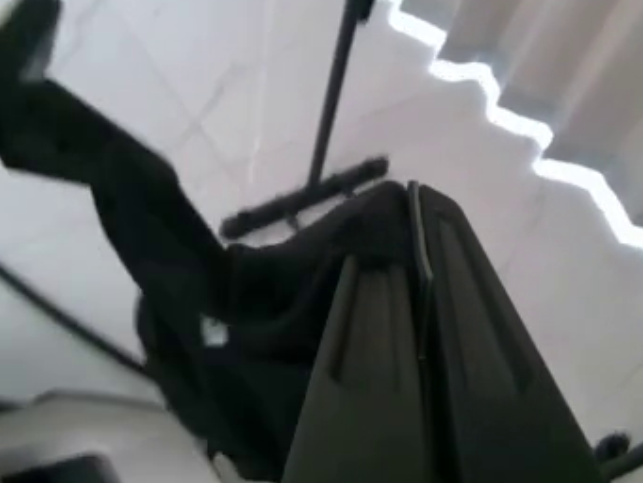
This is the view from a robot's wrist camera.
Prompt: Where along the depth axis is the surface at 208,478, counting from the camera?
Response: roughly 704 millimetres

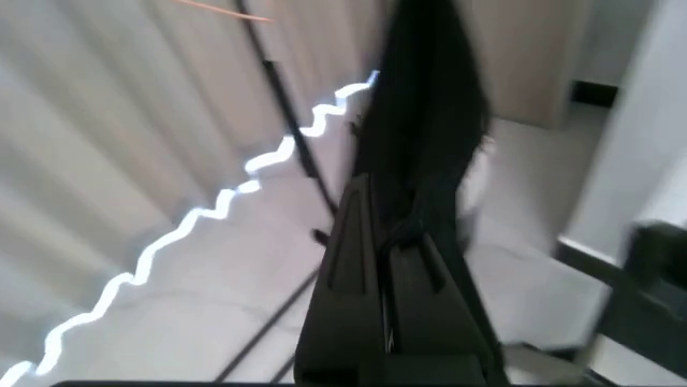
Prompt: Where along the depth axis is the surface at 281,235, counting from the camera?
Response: roughly 1354 millimetres

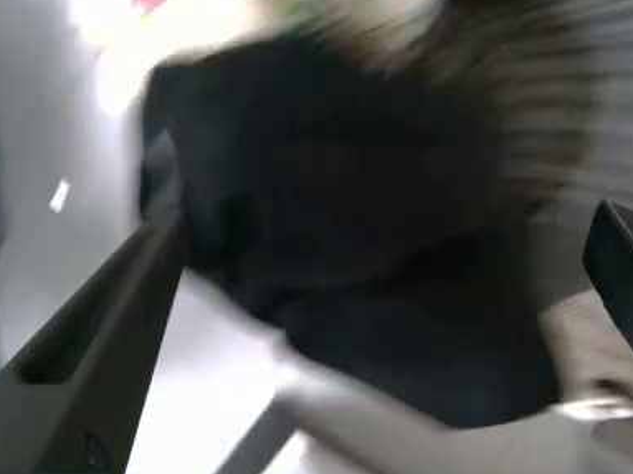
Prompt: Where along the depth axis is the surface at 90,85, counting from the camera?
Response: roughly 559 millimetres

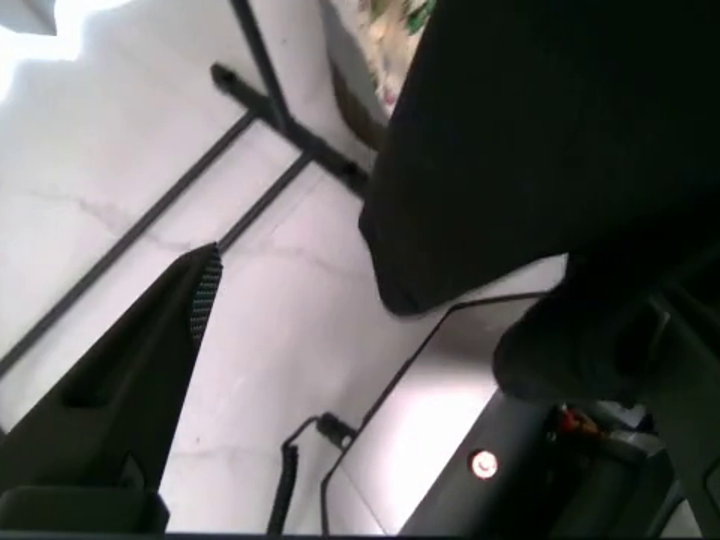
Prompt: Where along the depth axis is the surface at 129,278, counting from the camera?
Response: roughly 853 millimetres

